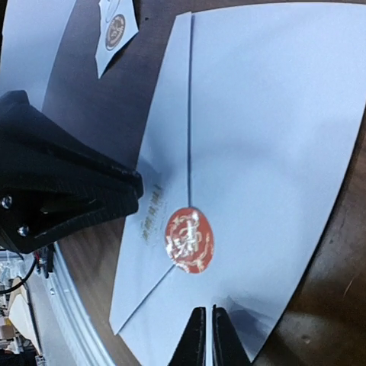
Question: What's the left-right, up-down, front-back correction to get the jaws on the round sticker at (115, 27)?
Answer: 3.1 inches to the left, 5.3 inches up and 6.3 inches forward

